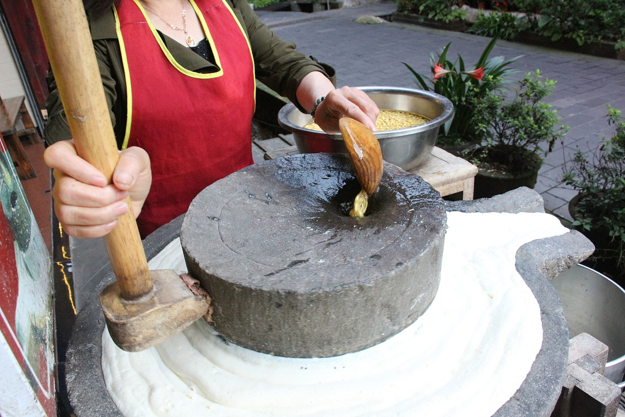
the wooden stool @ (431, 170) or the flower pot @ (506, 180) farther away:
flower pot
